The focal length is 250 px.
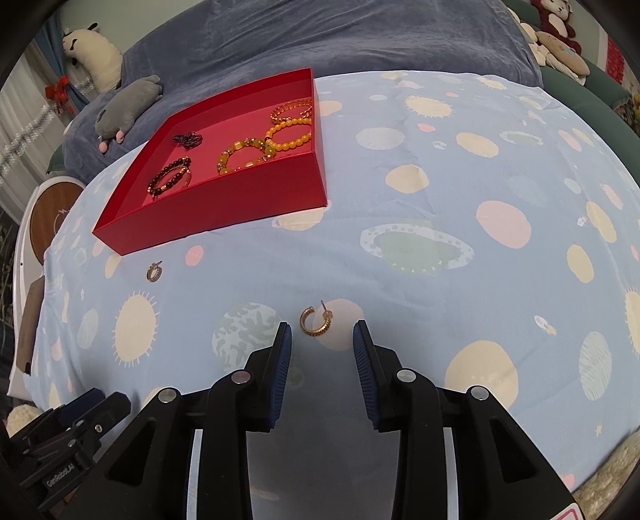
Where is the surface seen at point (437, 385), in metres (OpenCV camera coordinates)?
(0.060, 0.060, 0.108)

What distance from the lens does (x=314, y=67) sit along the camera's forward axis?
2.020 ft

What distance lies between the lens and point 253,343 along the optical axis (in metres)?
0.14

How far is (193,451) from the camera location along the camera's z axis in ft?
0.36

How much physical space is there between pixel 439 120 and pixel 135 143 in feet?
3.64

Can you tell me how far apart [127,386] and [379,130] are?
33.4 cm

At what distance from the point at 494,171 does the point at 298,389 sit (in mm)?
231

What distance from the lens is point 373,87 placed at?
0.955 feet

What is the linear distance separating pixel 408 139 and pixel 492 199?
4.00 inches

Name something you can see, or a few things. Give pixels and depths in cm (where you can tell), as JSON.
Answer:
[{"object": "grey-blue sofa", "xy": [359, 36]}, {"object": "red tray", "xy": [224, 215], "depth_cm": 18.0}, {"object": "round table", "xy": [480, 200], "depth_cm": 15.8}, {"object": "gold hoop", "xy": [315, 321]}]

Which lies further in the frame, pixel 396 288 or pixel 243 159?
pixel 243 159

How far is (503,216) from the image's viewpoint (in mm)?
147

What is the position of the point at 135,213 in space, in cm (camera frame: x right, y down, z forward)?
(-15.5, -4.7, 16.2)

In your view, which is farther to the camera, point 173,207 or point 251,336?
point 173,207

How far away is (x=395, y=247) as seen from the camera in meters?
0.15

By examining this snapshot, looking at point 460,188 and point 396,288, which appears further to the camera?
point 460,188

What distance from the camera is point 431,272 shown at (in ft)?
0.46

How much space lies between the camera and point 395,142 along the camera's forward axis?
0.21 meters
